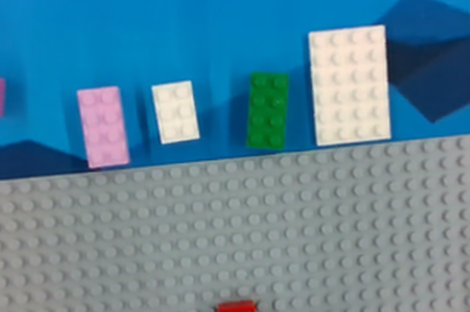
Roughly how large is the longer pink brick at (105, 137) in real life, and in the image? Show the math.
Actual size ≈ 3.2 cm
Opposite edges: (98, 89), (109, 165)
Size in pixels = √((109 - 98)² + (165 - 89)²) = 77 px
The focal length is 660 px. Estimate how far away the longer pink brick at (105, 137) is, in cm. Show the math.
Distance from the camera = focal length · actual size / size in pixels = 660 · 3.2 / 77 = 27.4 cm
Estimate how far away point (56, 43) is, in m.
0.282
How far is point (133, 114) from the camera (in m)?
0.287
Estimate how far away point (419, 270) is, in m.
0.301
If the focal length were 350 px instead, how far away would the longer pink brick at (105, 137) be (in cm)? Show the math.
Distance from the camera = focal length · actual size / size in pixels = 350 · 3.2 / 77 = 14.5 cm
